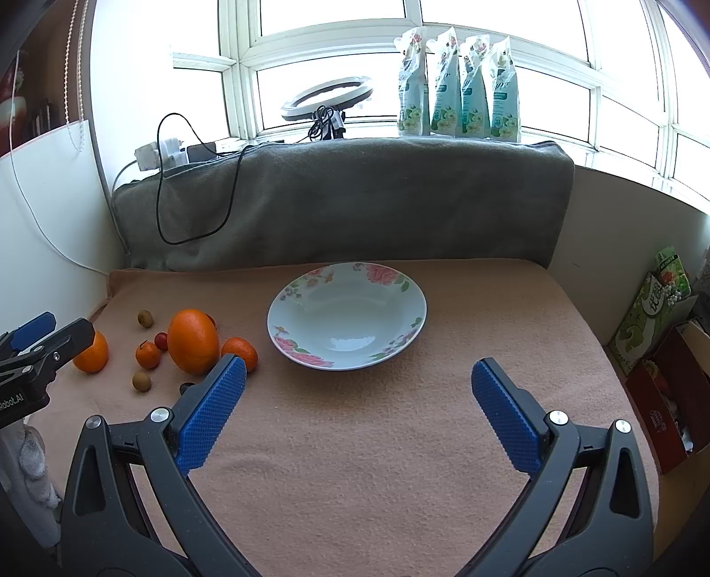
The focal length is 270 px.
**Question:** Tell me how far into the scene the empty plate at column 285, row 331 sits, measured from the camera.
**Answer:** Measured from the camera, the empty plate at column 285, row 331 is 293 millimetres away.

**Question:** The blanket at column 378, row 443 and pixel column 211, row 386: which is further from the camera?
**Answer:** Comparing how far the blanket at column 378, row 443 and pixel column 211, row 386 are from the camera, the farther is the blanket at column 378, row 443.

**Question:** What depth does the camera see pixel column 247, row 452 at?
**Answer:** Along the camera's viewing axis, pixel column 247, row 452 is 193 millimetres out.

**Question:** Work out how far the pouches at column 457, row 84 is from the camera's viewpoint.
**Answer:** The pouches at column 457, row 84 is at a depth of 382 millimetres.

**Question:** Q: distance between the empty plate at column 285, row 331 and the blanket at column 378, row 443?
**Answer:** The empty plate at column 285, row 331 and the blanket at column 378, row 443 are 157 millimetres apart.

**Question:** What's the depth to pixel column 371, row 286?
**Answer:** The z-distance from the camera to pixel column 371, row 286 is 357 millimetres.

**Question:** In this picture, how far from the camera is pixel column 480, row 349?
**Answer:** Pixel column 480, row 349 sits 271 millimetres from the camera.

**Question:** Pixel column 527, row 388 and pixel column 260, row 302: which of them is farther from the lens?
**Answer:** Of the pair pixel column 527, row 388 and pixel column 260, row 302, the one farther out is pixel column 260, row 302.

